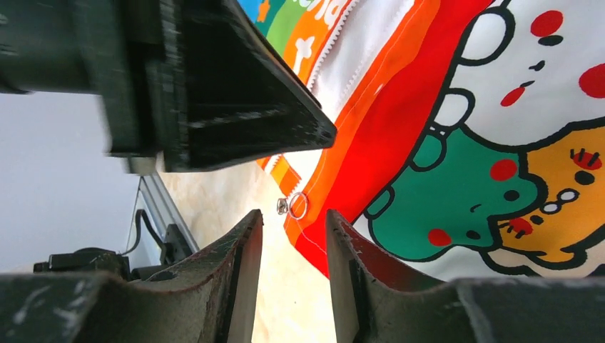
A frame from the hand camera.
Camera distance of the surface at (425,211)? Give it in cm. Its depth is about 15.0 centimeters.
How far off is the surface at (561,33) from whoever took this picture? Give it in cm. 11.7 centimeters or so.
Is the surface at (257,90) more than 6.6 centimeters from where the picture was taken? Yes.
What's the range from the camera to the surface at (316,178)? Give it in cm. Depth: 22.9 centimeters.
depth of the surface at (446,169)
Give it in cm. Roughly 14.8 centimeters from the viewpoint.
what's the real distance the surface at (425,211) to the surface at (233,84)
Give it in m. About 0.107 meters apart.
